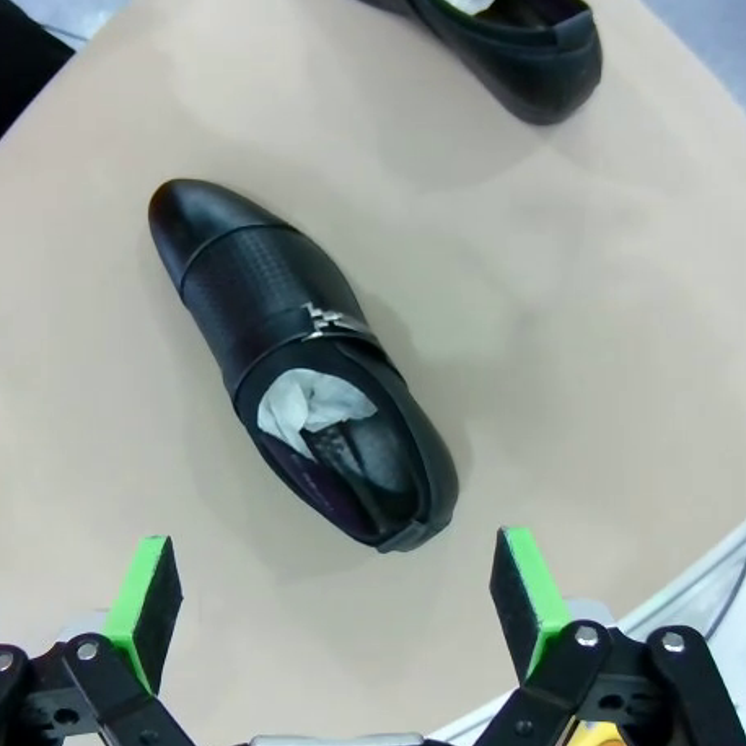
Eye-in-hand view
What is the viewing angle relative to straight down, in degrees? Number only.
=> 10
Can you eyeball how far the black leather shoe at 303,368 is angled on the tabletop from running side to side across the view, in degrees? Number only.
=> 52
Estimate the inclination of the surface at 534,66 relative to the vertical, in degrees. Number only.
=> 15
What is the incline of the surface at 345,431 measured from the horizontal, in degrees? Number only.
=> 23
